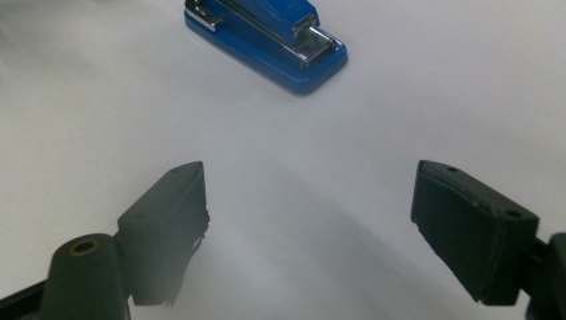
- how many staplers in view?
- There is one stapler in view.
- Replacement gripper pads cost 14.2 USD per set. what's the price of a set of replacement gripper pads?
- 14.2 USD per set
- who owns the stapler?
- I can't tell who owns it from the photo.
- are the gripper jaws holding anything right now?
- No, there's nothing between the jaws.
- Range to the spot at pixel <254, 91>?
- 0.191 metres.
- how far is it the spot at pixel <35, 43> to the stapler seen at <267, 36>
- 0.203 metres.
